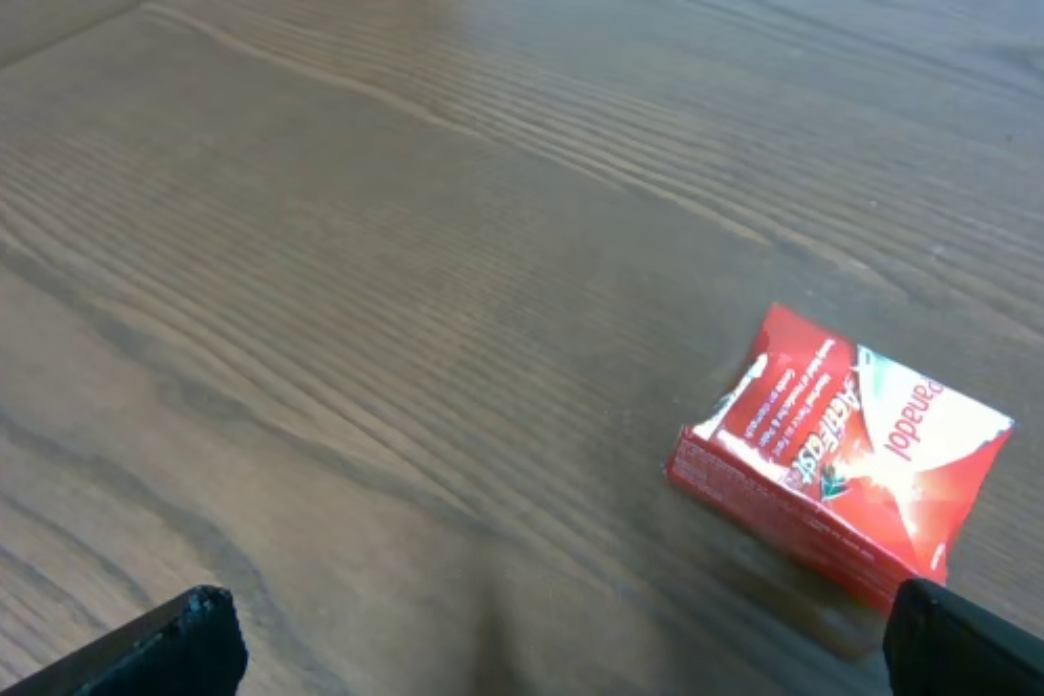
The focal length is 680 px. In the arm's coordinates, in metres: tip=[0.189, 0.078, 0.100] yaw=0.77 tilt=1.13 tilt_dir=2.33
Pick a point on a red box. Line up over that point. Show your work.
Red box: at (841, 466)
Where the gripper would land: below the picture
Gap right in the picture ≈ 0.089 m
Gap up in the picture ≈ 0.072 m
Picture right, in the arm's axes = (cos(yaw), sin(yaw)) = (cos(0.77), sin(0.77)) = (0.718, 0.696)
Picture up, in the arm's axes = (-sin(yaw), cos(yaw)) = (-0.696, 0.718)
Move = gap right × picture right + gap up × picture up = 0.089 × (0.718, 0.696) + 0.072 × (-0.696, 0.718) = (0.014, 0.114) m
Target = tip + move = (0.189, 0.078) + (0.014, 0.114) = (0.203, 0.192) m
Length of the move = √(0.014² + 0.114²) = 0.115 m
Lined up already (within 0.02 m)? 0.115 ≥ 0.02, so no
